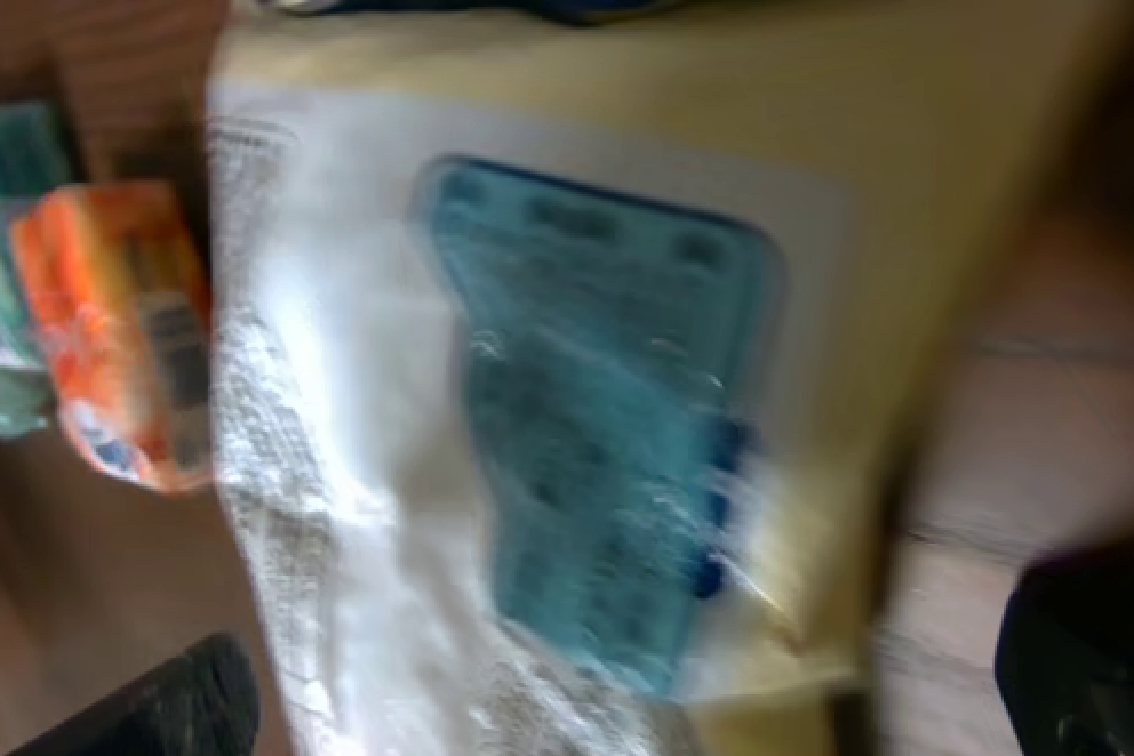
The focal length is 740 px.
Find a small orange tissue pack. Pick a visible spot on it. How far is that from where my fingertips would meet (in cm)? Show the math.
Where the fingertips would meet: pixel (606, 679), depth ≈ 9.5 cm
Small orange tissue pack: pixel (115, 284), depth ≈ 16.9 cm
Forward = object depth - fingertip depth = 16.9 - 9.5 = 7.4 cm
Right of the fingertips ≈ -11.3 cm
Down from the fingertips ≈ -6.3 cm
Total distance = sqrt(forward^2 + right^2 + down^2) = sqrt(7.4^2 + (-11.3)^2 + (-6.3)^2) = 14.9 cm
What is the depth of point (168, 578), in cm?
27.3
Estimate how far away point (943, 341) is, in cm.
9.1
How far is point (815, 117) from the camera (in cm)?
6.0
